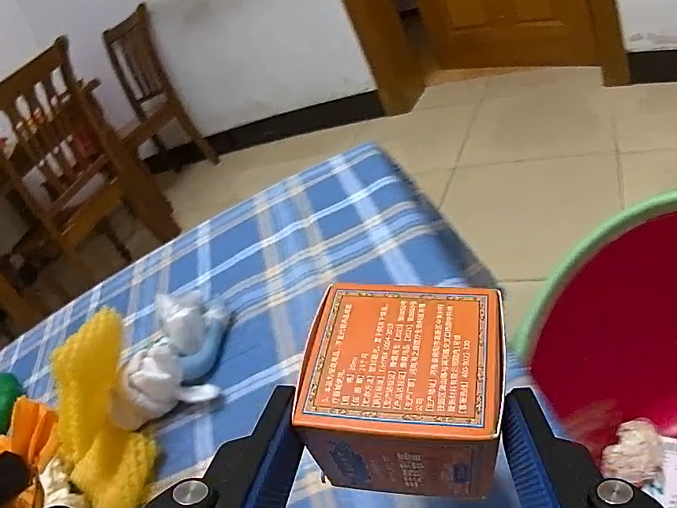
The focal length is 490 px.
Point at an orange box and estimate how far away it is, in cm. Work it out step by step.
Position in the image: (399, 396)
Edge pixels: (300, 379), (502, 396)
Size in the image = sqrt((502 - 300)^2 + (396 - 379)^2) = 203 px
True size: about 4.7 cm
Distance from the camera = focal length * true size / size in the image = 490 * 4.7 / 203 = 11.3 cm
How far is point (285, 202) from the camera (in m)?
0.443
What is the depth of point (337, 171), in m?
0.453
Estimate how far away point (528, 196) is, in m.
1.262
